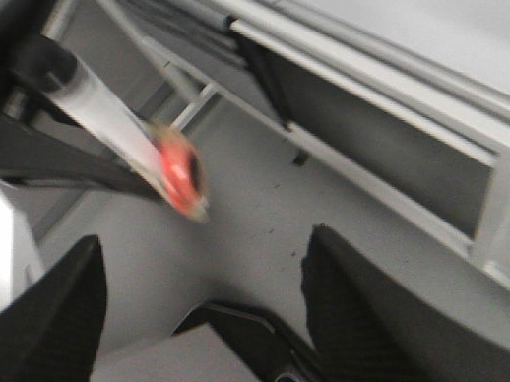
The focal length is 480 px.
Q: In which lateral direction, left or right, does the marker at [105, 120] sit relative to the gripper?
A: left
Q: What distance is the marker at [105, 120] from the camera at?
A: 18.8 centimeters
